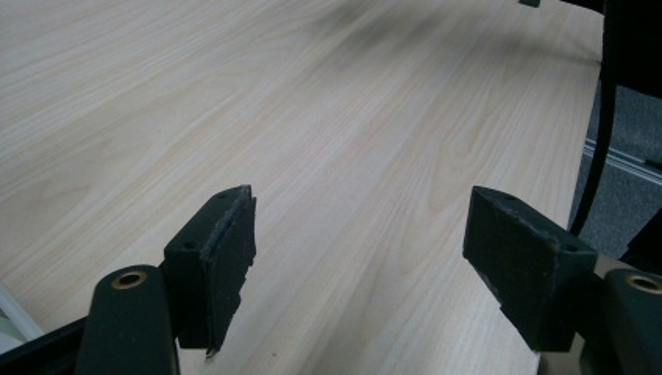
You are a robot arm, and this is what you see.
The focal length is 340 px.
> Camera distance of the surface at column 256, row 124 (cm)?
About 22.5 centimeters
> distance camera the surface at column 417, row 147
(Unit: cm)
About 22.1 centimeters
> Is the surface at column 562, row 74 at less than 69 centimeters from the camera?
Yes
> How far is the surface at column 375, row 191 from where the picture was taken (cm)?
About 19.7 centimeters
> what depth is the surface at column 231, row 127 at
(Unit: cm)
About 22.2 centimeters
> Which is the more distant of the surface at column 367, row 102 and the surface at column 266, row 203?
The surface at column 367, row 102
